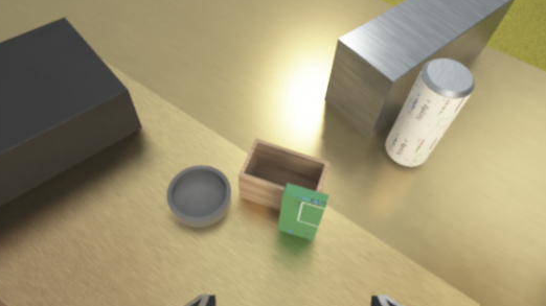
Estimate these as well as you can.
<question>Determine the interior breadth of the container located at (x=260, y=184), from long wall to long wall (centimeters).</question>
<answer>4</answer>
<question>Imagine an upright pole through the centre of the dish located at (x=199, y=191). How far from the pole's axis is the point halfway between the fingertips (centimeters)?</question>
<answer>18</answer>
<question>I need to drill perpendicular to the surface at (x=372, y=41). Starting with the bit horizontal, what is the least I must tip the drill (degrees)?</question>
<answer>90</answer>
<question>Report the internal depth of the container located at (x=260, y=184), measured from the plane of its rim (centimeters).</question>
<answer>4</answer>
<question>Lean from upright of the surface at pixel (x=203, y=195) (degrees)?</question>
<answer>90</answer>
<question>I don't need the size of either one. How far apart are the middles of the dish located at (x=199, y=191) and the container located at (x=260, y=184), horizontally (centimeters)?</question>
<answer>9</answer>
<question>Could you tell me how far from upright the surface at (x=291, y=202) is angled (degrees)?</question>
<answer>0</answer>
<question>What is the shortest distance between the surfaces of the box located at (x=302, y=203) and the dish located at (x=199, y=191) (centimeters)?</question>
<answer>6</answer>
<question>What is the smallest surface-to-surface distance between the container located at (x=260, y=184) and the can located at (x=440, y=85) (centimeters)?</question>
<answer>9</answer>
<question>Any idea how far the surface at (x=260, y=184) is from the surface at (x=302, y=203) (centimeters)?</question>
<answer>6</answer>
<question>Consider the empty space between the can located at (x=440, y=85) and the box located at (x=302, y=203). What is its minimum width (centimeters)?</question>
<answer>14</answer>
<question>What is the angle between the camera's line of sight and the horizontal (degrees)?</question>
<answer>57</answer>
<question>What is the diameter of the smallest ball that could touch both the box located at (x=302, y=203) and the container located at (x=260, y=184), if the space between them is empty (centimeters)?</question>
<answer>1</answer>
